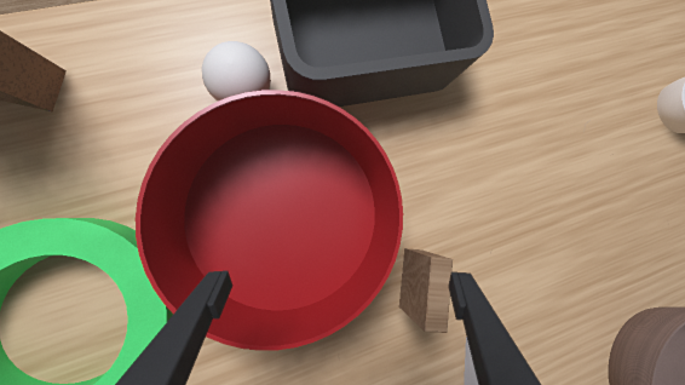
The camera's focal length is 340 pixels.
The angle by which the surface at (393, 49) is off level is 0 degrees.
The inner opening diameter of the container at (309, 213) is 12.4 cm.
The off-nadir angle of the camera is 8 degrees.
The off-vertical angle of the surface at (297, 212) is 90 degrees.
